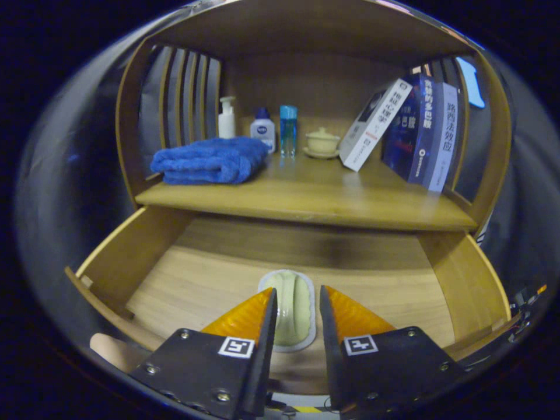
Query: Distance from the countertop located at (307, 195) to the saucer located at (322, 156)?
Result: Around 0.208 m.
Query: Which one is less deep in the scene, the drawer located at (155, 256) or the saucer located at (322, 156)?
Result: The drawer.
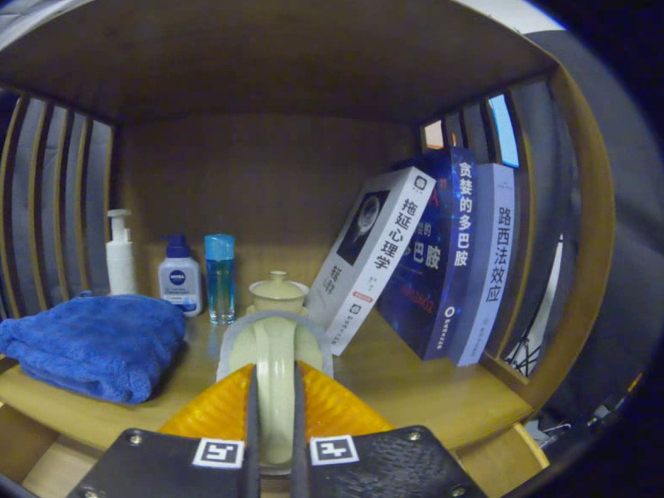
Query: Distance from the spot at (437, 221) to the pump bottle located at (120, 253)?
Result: Around 0.420 m.
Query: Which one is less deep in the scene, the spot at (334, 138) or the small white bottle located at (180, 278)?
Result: The small white bottle located at (180, 278).
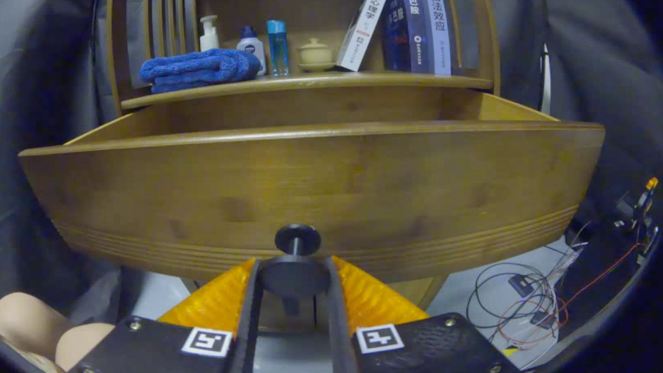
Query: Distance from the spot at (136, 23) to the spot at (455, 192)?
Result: Around 0.897 m.
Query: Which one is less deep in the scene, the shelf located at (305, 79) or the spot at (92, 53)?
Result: The shelf located at (305, 79).
